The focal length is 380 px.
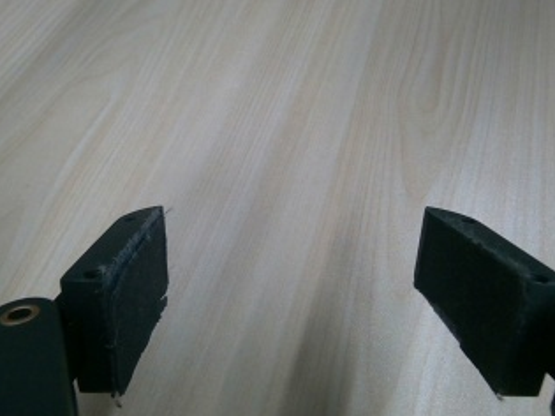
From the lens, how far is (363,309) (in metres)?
0.147

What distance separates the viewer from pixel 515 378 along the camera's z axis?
75 millimetres

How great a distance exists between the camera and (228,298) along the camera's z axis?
0.489ft

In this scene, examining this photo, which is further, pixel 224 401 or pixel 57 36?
pixel 57 36

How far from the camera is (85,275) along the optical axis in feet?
0.218

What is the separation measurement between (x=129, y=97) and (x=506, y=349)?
0.195m

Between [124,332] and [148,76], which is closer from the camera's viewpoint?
[124,332]

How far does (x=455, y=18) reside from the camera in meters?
0.224

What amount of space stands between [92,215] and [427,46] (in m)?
0.195

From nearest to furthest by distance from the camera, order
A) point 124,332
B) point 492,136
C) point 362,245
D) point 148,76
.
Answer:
point 124,332 → point 362,245 → point 492,136 → point 148,76

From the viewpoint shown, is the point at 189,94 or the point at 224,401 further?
the point at 189,94

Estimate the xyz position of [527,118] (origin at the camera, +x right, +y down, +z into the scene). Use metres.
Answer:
(0.120, -0.043, 0.189)

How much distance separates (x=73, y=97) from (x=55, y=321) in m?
0.175

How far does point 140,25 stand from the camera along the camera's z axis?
228mm

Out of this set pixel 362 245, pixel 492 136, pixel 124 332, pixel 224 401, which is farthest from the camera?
pixel 492 136

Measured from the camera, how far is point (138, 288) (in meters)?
0.079

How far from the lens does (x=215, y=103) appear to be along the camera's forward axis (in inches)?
7.75

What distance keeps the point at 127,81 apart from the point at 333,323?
164 millimetres

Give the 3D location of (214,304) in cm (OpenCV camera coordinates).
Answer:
(-2.5, 3.7, 14.8)

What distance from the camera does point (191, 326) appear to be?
0.473 feet

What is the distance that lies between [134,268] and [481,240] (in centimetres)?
7.3

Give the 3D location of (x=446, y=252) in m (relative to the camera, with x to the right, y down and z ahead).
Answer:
(0.040, 0.011, 0.092)

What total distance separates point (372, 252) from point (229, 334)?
6.5cm
